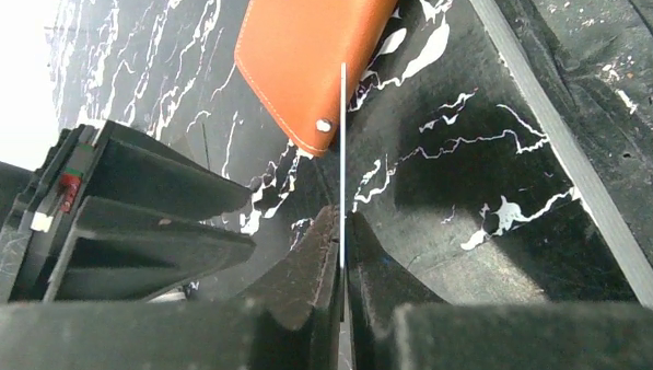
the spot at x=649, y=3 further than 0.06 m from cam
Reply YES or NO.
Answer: YES
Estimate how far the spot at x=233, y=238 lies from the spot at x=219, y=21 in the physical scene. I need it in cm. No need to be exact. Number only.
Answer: 15
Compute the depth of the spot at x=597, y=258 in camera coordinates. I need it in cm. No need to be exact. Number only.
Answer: 12
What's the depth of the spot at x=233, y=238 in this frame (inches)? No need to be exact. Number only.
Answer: 9
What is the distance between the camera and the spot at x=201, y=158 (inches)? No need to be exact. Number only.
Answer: 13
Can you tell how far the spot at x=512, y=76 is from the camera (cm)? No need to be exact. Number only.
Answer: 14
